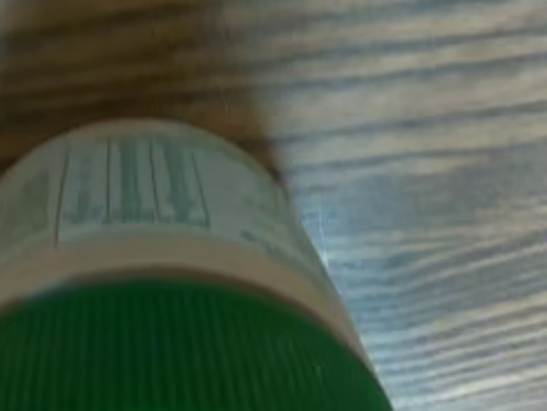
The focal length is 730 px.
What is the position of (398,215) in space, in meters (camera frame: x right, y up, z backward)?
(0.025, -0.002, -0.155)

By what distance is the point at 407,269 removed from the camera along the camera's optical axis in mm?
161

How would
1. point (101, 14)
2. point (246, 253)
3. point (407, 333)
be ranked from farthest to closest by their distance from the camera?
point (407, 333), point (101, 14), point (246, 253)

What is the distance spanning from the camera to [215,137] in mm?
137

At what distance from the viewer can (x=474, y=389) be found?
0.180 m

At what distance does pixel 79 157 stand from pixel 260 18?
0.139 feet

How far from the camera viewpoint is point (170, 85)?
0.134 metres

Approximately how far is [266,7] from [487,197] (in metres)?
0.061

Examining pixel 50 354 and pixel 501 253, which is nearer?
pixel 50 354

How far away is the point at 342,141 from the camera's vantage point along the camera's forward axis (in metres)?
0.146

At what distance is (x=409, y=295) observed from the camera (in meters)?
0.165

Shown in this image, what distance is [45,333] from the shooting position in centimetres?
7.3

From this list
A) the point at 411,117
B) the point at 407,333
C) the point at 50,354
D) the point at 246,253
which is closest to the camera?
the point at 50,354

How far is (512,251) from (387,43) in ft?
0.182

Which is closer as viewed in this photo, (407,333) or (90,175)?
(90,175)

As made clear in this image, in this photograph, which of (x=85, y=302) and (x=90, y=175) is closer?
(x=85, y=302)

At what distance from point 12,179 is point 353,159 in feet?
0.217

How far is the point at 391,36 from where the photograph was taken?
0.138 m

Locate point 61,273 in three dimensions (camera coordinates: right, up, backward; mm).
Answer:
(-25, -8, -82)

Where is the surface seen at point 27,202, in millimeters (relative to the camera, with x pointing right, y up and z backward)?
(-37, 1, -105)

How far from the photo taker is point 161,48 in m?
0.131

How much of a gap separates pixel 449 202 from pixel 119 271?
91 mm

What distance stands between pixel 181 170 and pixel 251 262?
2.6 centimetres
